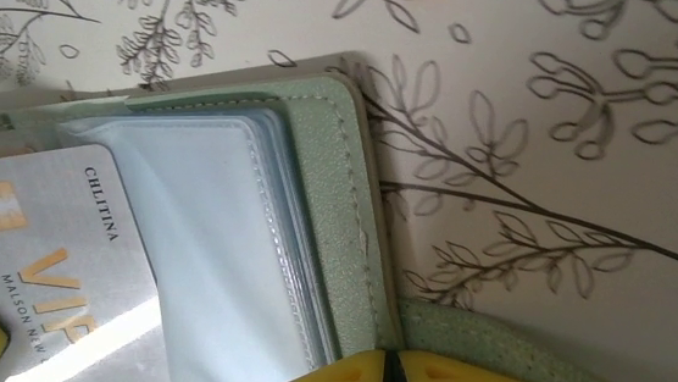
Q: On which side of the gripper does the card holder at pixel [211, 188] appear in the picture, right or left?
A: left
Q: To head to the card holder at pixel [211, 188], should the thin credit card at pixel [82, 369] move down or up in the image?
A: up
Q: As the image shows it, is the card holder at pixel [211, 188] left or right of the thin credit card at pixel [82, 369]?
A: right
